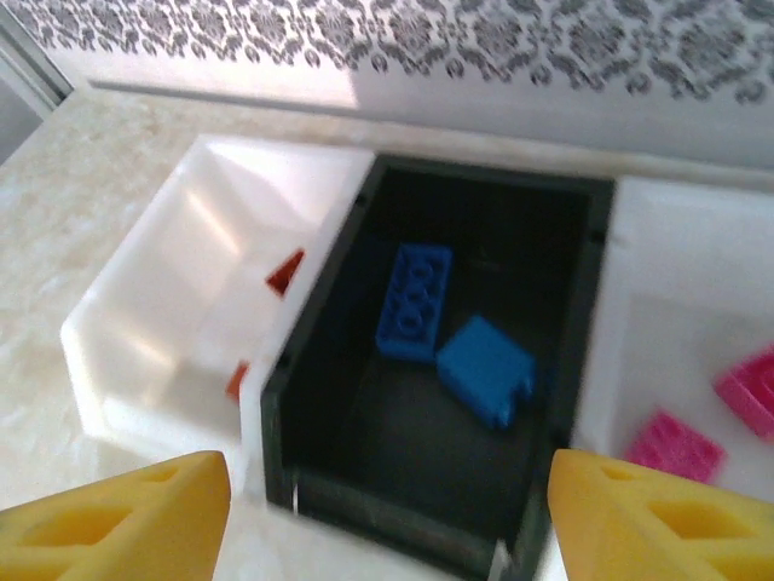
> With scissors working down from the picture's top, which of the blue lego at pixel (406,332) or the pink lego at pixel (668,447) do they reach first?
The blue lego
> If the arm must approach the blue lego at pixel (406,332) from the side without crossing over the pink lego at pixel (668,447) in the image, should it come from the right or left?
Left
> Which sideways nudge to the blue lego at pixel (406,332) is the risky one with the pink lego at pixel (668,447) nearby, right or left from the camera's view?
Right
